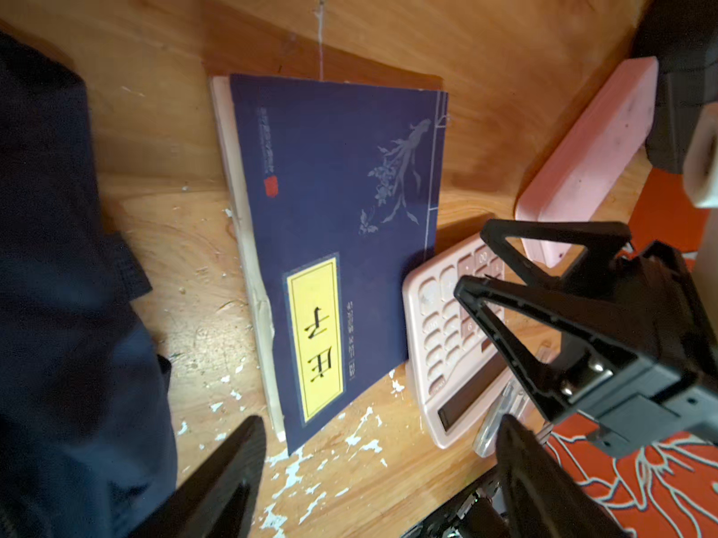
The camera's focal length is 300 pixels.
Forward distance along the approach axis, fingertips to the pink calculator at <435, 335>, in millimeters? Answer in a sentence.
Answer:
Measured along the approach axis, the fingertips are short of the pink calculator at <435, 335> by 121 millimeters.
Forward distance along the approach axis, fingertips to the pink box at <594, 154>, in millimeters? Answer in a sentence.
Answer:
Measured along the approach axis, the fingertips are short of the pink box at <594, 154> by 222 millimeters.
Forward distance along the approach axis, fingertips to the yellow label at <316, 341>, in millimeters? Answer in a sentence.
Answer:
Measured along the approach axis, the fingertips are short of the yellow label at <316, 341> by 73 millimeters.
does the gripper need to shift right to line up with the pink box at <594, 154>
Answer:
Yep.
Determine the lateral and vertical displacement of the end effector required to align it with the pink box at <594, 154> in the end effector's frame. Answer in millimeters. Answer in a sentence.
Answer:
To line the gripper up with the pink box at <594, 154> in its own frame, it should move 201 millimeters to the right and 45 millimeters up.
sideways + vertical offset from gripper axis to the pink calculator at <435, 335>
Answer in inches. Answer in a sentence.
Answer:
The in-plane displacement from the gripper axis to the pink calculator at <435, 335> amounts to 1.8 inches to the right and 2.6 inches down.
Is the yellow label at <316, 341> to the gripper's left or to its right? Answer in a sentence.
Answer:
Compared with the jaws, the yellow label at <316, 341> is off to the left.
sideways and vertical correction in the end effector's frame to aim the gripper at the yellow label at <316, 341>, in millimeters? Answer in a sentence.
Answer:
The in-plane displacement from the gripper axis to the yellow label at <316, 341> amounts to 34 millimeters to the left and 28 millimeters down.
